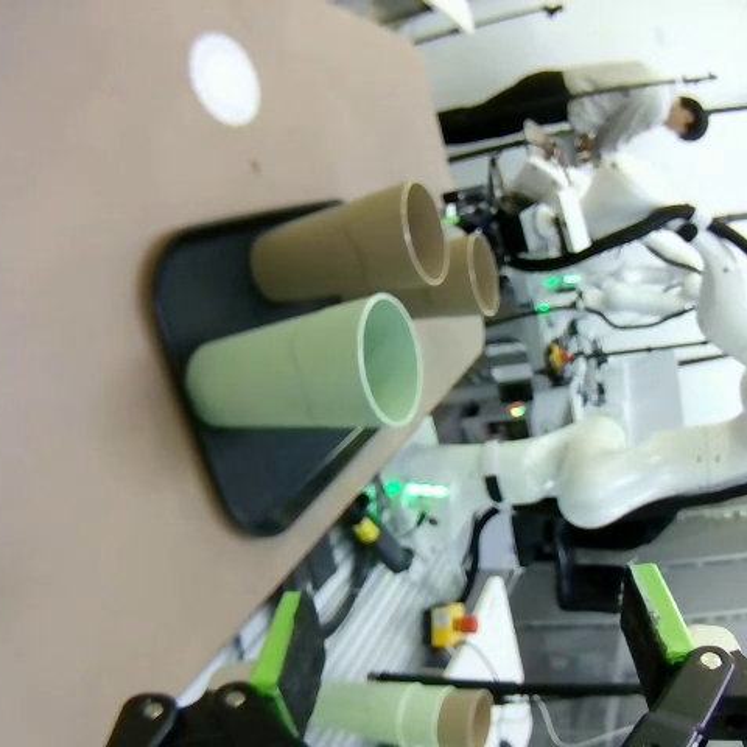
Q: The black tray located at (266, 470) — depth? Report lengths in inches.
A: 18.7 in
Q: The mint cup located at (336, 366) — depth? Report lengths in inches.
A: 13.0 in
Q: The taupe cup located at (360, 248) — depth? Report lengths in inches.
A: 16.6 in
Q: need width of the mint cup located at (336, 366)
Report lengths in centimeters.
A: 7.3 cm
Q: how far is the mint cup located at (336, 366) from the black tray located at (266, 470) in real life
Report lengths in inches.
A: 7.4 in
